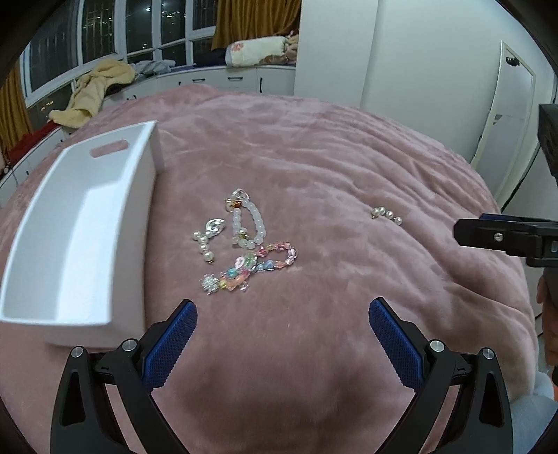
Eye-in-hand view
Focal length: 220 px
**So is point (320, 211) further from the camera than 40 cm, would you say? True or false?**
False.

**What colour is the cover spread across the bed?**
The bed cover is a dusty pink colour.

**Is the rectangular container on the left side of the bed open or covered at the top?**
Open at the top

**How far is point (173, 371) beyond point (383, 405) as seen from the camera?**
2 cm.

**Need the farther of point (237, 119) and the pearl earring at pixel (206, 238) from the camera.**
Point (237, 119).

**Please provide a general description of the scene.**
Several pieces of beaded jewellery lie on a bed with a wrinkled cover, beside a rectangular container on the left. Parts of black grippers appear at the bottom and right edges of the view. Windows, curtains and pale cabinets are visible in the background.

